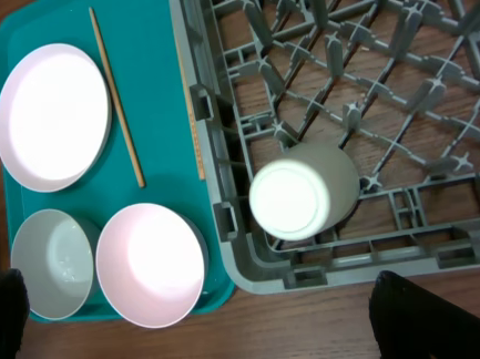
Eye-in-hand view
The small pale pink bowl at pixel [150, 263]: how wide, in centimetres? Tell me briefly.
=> I'd estimate 11.1 cm.
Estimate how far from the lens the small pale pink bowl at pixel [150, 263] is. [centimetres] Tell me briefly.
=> It's 39.0 cm away.
